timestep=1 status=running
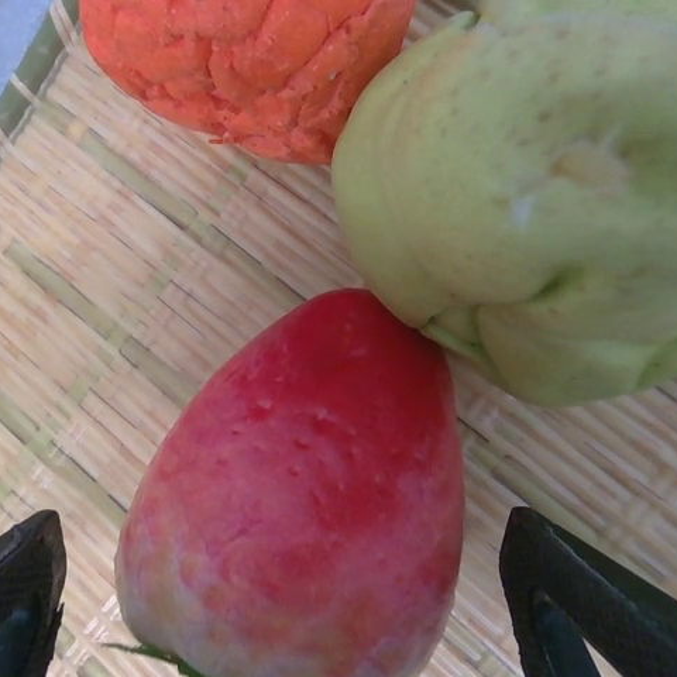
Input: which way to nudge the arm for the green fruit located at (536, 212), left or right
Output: right
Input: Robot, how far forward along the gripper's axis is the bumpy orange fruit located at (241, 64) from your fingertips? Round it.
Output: 0.02 meters
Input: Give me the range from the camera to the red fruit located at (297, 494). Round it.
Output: 0.08 meters
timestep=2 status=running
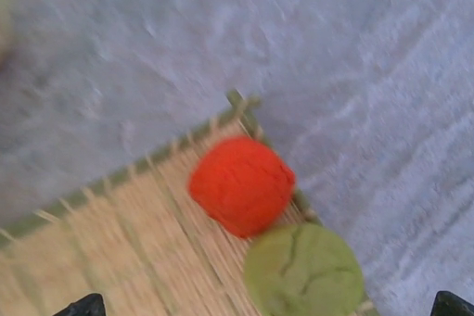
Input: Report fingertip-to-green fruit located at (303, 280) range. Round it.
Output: 0.09 meters
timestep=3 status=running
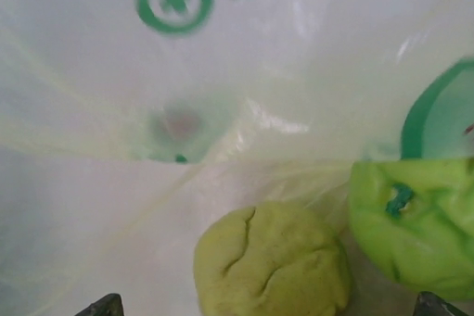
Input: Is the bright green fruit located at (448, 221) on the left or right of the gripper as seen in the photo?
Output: right
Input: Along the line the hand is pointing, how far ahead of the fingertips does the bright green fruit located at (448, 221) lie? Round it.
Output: 0.03 meters
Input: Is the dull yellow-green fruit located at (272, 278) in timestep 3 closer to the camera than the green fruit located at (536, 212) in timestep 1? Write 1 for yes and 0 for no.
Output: 0
